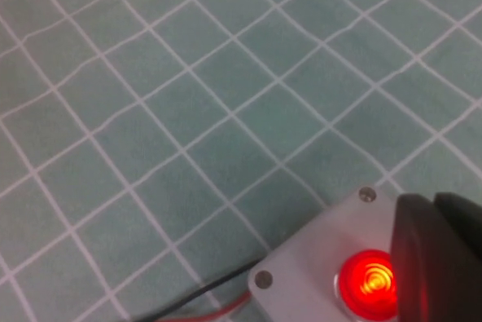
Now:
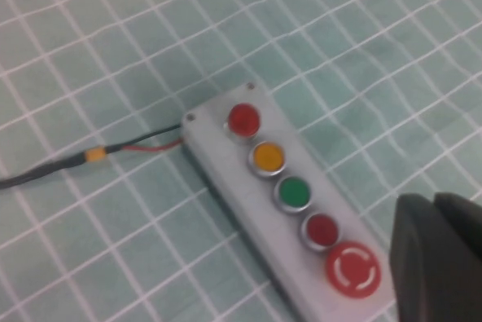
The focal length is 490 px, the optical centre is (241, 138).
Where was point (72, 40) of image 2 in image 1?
[73, 140]
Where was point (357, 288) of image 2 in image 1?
out of view
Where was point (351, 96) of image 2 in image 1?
out of view
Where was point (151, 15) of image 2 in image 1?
[184, 79]
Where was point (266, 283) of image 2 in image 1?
out of view
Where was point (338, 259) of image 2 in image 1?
out of view
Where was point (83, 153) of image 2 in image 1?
out of view
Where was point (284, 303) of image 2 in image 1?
out of view
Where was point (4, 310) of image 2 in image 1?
out of view
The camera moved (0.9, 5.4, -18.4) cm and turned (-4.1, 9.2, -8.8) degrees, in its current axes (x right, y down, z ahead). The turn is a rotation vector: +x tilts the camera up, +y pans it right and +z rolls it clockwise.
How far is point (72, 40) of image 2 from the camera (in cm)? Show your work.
Same point in image 1: (73, 140)
Lens distortion: small
Corrected for the turn = (73, 140) rotated by (4.1, -9.2, 8.8) degrees = (-17, 70)
Parallax in x = -17 − 72 = -89 px
Pixels from centre = -17 − 241 = -258 px
Depth = (focal length × move right − pixels from centre × move ahead) ÷ parallax = (490 × 0.9 − (-258) × (-18.4)) ÷ (-89) = (441 − 4747.2) ÷ (-89) = -4306.2 ÷ (-89) = 48.4 cm
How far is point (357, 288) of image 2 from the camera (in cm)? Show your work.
Same point in image 1: out of view, so can't triangulate
Depth by eye ≈ 33.0 cm
